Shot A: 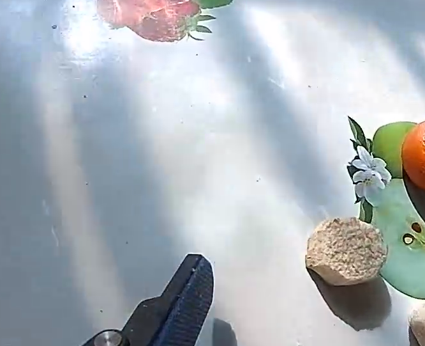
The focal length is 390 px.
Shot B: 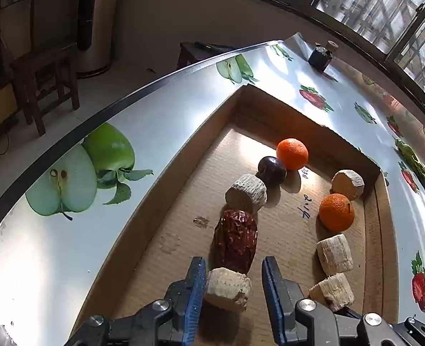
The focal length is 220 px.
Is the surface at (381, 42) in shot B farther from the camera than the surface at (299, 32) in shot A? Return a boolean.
true
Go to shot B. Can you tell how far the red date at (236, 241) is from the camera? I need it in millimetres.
126 mm
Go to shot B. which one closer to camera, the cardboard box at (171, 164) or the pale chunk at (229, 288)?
the pale chunk
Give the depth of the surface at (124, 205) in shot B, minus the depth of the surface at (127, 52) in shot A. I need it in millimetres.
-32 mm
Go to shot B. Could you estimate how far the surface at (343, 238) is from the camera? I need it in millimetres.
145 mm
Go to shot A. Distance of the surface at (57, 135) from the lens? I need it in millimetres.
158 mm
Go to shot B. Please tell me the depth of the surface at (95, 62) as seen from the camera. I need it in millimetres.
1420 mm
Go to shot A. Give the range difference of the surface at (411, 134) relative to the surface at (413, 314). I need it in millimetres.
21 mm
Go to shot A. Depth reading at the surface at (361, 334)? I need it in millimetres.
135 mm
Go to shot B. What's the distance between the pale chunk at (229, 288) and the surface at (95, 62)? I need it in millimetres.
1878 mm
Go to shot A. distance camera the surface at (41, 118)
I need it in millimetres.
161 mm
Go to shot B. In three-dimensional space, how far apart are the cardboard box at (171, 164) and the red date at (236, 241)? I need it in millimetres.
61 mm
